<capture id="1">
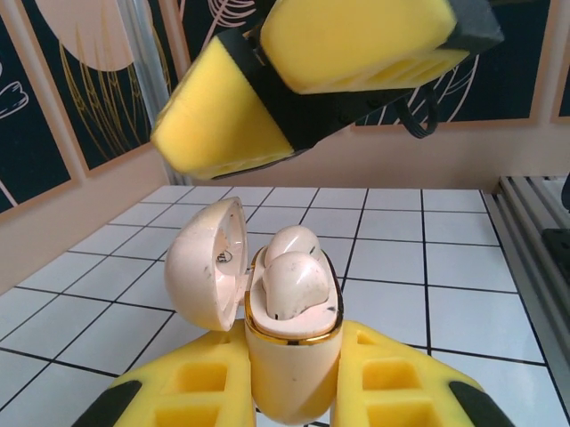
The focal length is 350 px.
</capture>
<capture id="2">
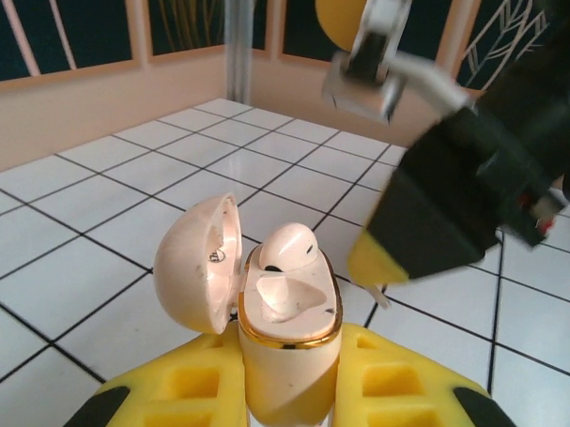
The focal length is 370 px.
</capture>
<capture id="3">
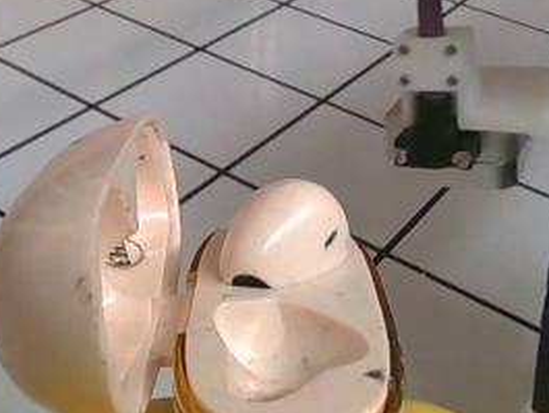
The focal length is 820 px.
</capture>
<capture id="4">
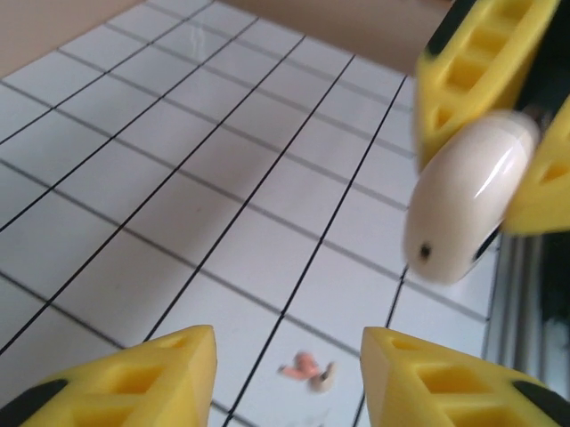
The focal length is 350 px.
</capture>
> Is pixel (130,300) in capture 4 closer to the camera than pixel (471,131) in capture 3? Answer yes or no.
No.
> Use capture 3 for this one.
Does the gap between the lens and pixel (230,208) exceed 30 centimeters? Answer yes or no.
Yes.
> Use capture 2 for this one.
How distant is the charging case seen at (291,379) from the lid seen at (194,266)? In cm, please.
2.8
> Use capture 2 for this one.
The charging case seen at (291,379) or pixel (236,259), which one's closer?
charging case seen at (291,379)
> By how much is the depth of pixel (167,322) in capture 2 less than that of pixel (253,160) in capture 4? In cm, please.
15.9
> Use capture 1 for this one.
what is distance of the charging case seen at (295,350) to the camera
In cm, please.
6.7
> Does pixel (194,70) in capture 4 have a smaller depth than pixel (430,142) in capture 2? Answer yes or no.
No.
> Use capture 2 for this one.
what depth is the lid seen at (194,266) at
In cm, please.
6.7
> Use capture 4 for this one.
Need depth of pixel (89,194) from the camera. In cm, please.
40.4
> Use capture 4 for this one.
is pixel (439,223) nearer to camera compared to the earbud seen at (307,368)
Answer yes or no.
Yes.
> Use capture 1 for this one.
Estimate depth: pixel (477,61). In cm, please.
60.5
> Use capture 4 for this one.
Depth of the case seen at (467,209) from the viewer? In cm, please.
8.7
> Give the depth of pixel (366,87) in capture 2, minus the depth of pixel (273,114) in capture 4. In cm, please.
-33.3
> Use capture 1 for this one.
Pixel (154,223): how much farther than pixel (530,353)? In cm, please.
35.5
